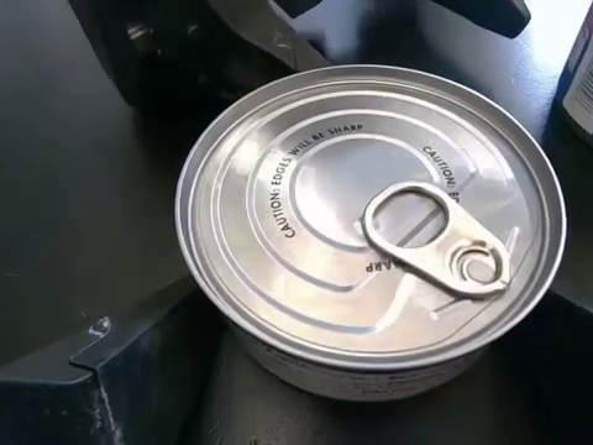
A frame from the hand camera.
Question: Need to know if the point at <394, 166> is further from the camera than the point at <31, 344>. Answer in JSON.
Answer: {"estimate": false}

Question: How far is the point at <576, 189> from where the picture was taken (inches)? Answer in JSON.
Answer: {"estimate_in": 4.9}

Question: Roughly how far is the point at <426, 171> from the point at <394, 166> in the actual scene (inches)? Answer in JSON.
Answer: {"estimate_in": 0.3}

Question: Where along the depth axis is the point at <276, 235>, counting from the camera (inches)? Answer in JSON.
Answer: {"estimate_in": 3.3}

